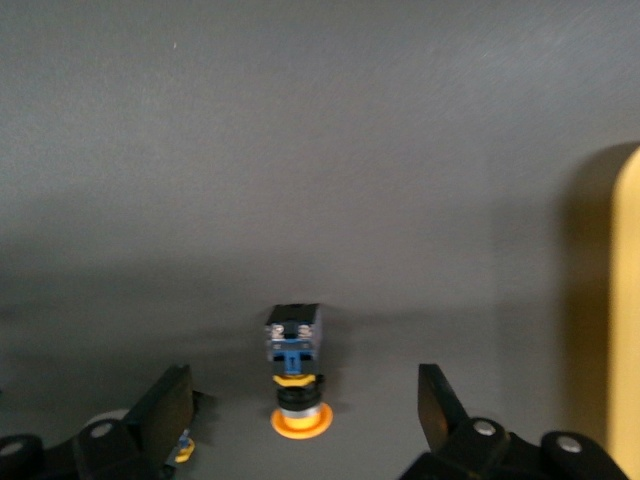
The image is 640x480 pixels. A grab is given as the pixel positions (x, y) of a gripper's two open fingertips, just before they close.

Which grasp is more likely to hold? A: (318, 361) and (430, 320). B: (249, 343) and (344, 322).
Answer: B

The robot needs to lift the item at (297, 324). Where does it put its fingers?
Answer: [[256, 335], [335, 334]]

